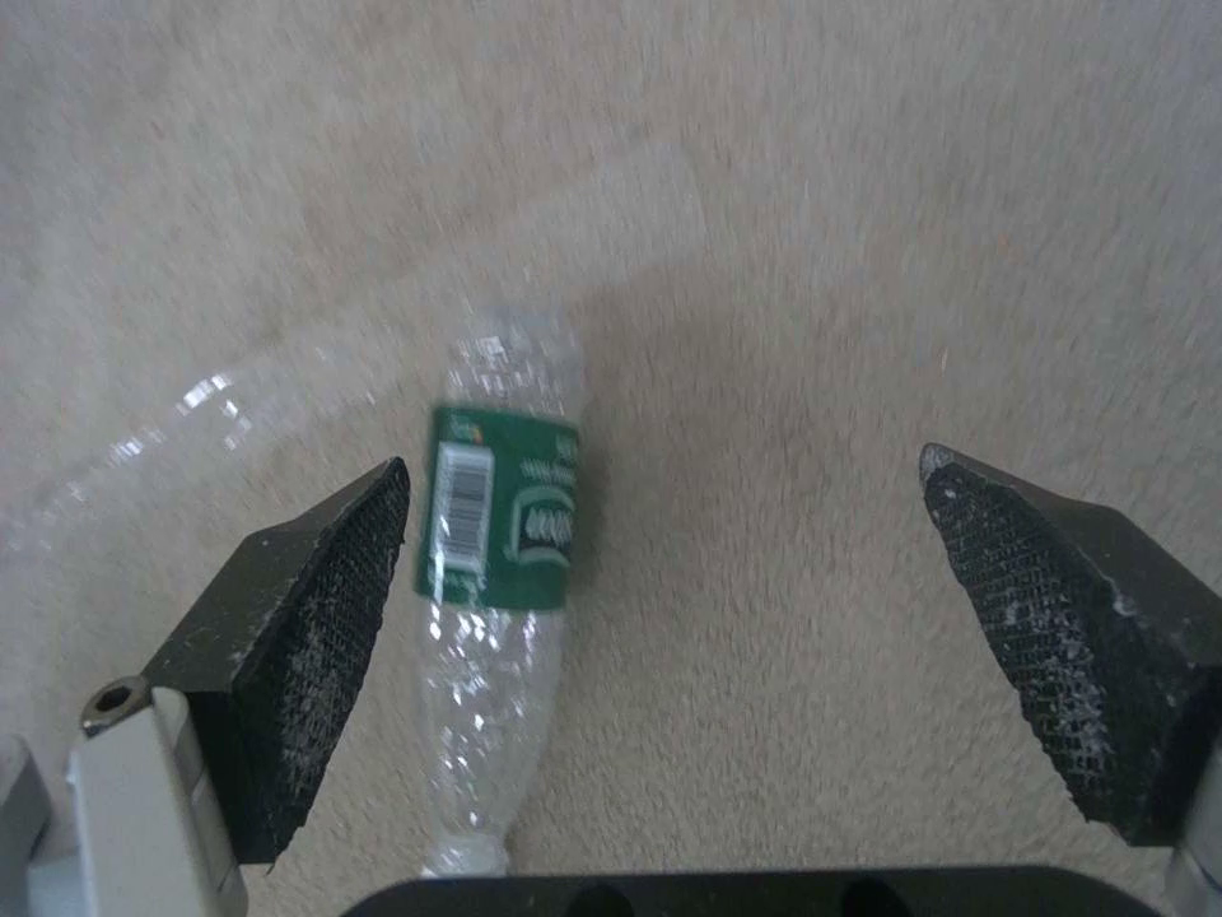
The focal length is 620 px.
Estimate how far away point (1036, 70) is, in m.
0.22
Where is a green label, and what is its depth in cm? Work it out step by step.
Location: (503, 473)
Opposite edges: (429, 502), (573, 517)
Size in pixels = sqrt((573 - 429)^2 + (517 - 502)^2) = 145 px
Physical size: about 5.1 cm
Depth = focal length * physical size / size in pixels = 620 * 5.1 / 145 = 21.8 cm
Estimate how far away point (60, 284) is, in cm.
41.8
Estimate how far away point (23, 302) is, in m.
0.43
